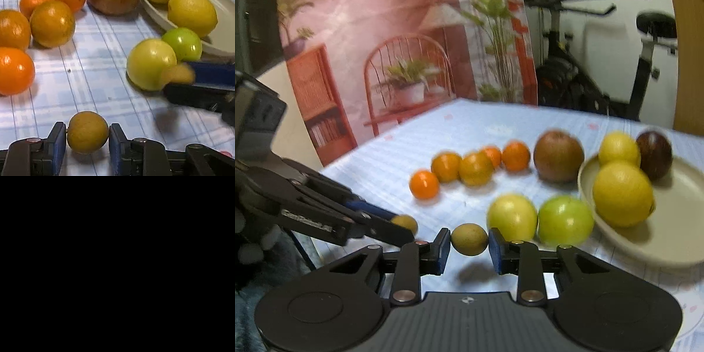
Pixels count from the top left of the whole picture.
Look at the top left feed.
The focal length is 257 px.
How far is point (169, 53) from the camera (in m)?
0.216
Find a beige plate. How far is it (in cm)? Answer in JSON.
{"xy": [232, 28], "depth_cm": 34.3}
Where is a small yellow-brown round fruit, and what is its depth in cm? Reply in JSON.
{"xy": [87, 130], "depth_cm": 14.4}
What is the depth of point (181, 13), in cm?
27.0
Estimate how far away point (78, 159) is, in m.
0.175
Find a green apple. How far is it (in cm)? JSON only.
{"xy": [184, 41], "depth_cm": 23.5}
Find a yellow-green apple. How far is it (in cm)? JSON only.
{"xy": [150, 62], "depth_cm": 21.3}
